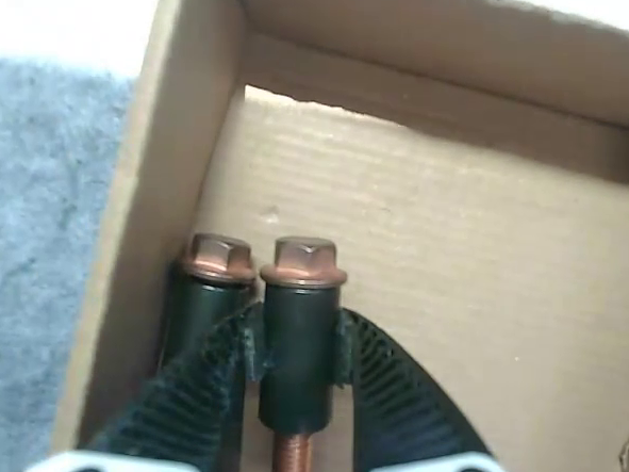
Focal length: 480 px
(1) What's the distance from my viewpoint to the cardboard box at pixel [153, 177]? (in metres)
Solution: Around 0.096 m
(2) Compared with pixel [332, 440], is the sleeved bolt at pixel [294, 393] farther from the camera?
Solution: No
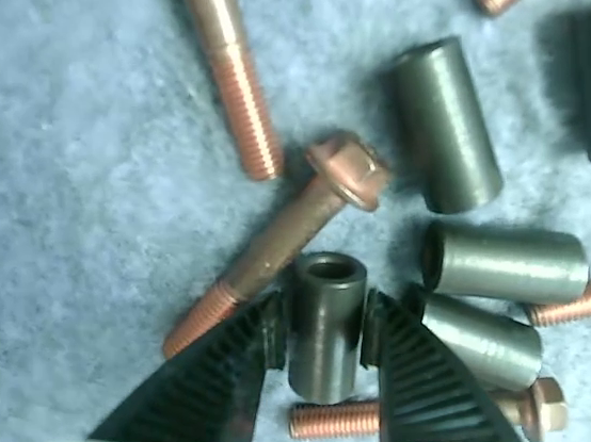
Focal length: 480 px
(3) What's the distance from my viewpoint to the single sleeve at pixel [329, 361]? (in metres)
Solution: Around 0.114 m
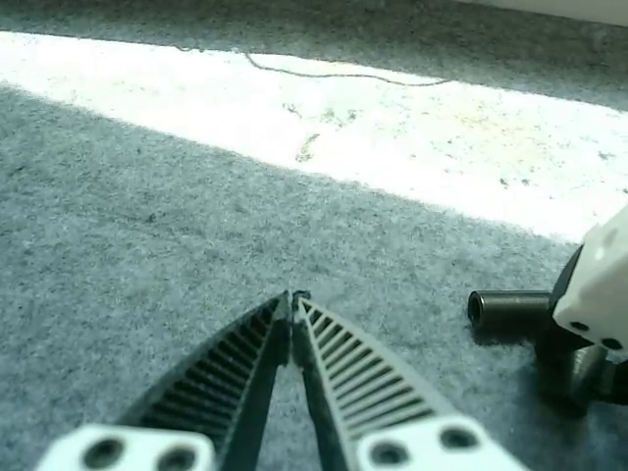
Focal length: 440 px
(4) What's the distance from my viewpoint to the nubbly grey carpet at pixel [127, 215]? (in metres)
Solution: Around 0.239 m
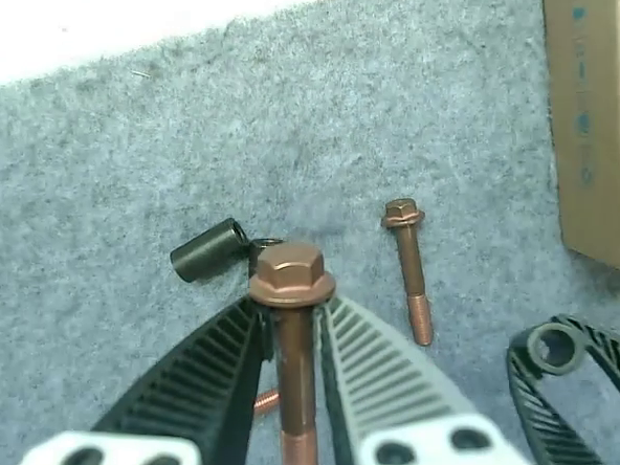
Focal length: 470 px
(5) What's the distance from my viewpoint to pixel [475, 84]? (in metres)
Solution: Around 0.224 m
